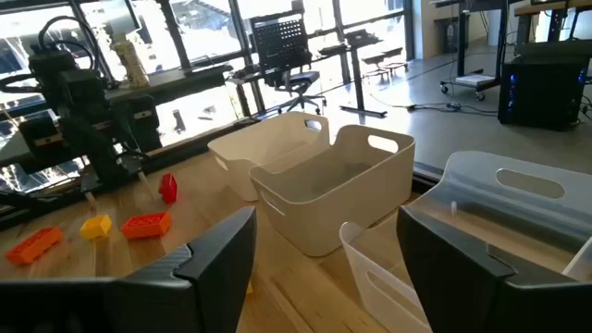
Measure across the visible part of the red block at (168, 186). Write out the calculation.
Actual span ~ 5.6 cm
Edges: (168, 173), (168, 203)
Span in the image = 203 - 173 = 30 px
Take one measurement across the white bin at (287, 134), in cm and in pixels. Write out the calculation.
Actual span ~ 20.4 cm
Edges: (227, 174), (325, 118)
Span in the image = sqrt((325 - 227)**2 + (174 - 118)**2) = 113 px
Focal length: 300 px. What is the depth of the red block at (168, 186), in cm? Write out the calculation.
Depth = focal length * actual span / span in the image = 300 * 5.6 / 30 = 56.0 cm
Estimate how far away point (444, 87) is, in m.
3.434
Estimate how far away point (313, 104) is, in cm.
368.8
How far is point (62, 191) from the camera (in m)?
0.649
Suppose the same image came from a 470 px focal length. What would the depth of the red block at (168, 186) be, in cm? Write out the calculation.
Depth = focal length * actual span / span in the image = 470 * 5.6 / 30 = 87.7 cm
